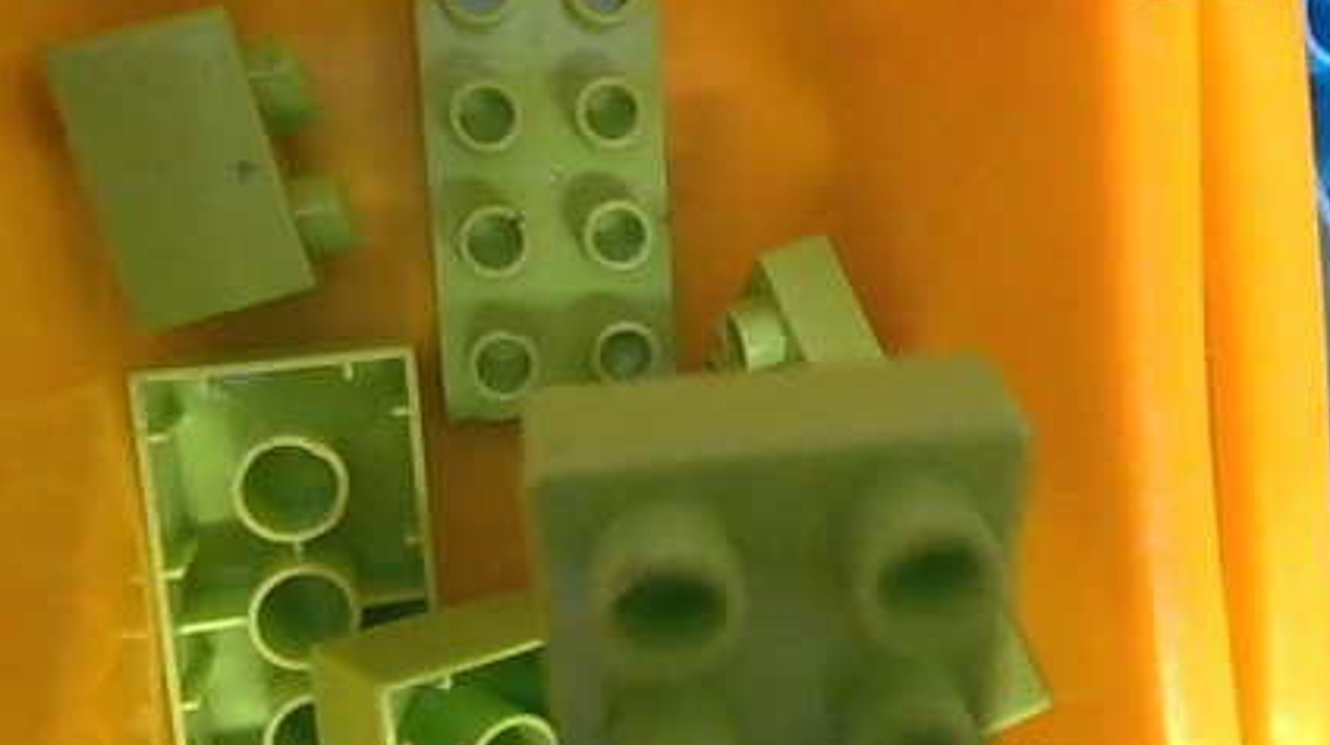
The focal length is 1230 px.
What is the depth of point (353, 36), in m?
0.157
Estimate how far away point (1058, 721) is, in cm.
13.8
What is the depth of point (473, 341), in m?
0.159
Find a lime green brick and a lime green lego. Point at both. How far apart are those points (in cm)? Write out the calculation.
Lime green brick: at (287, 510), depth ~ 14.7 cm
Lime green lego: at (539, 55), depth ~ 15.9 cm
Offset across the image ~ 6.4 cm
Depth offset = 15.9 - 14.7 = 1.2 cm
Total distance = sqrt(offset across the image**2 + depth offset**2) = sqrt(6.4**2 + 1.2**2) = 6.5 cm
